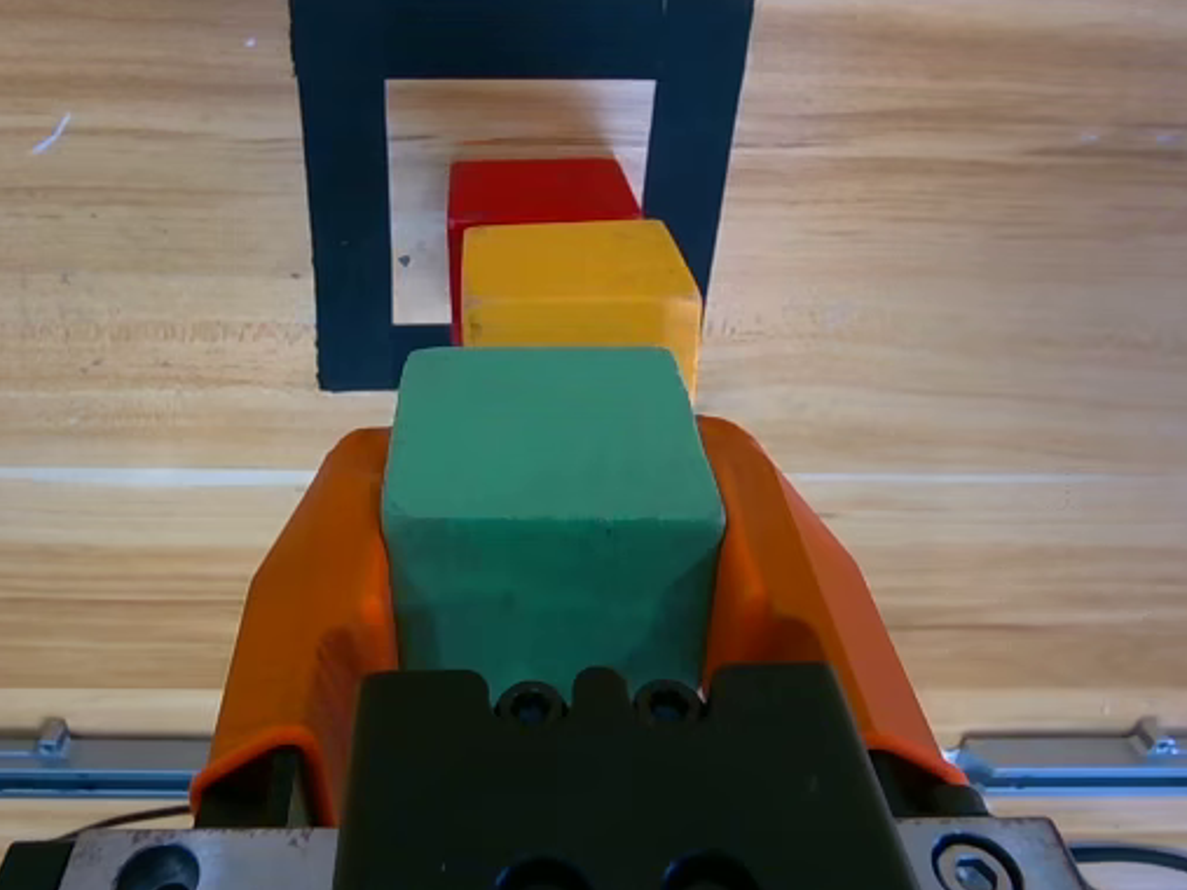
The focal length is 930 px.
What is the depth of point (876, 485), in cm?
27.3
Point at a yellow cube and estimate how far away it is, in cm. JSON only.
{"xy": [553, 282], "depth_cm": 15.9}
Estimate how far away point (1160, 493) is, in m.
0.276
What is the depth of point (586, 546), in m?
0.108
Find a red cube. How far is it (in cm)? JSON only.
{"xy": [495, 193], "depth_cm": 20.5}
